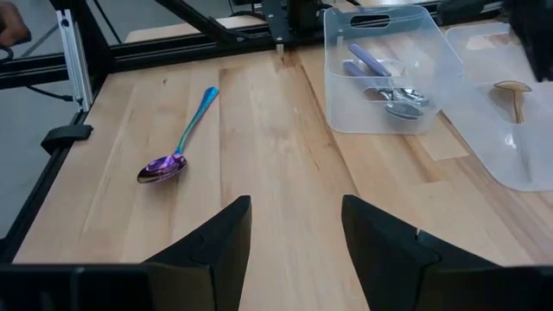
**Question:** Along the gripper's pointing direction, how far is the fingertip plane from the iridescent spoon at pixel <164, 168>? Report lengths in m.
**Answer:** 0.182 meters

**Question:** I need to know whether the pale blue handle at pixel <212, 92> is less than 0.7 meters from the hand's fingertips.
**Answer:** yes

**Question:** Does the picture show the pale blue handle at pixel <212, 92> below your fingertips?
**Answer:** no

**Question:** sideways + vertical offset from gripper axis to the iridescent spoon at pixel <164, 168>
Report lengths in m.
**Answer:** 0.129 meters to the left; 0.061 meters down

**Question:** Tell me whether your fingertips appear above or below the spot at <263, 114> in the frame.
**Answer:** below

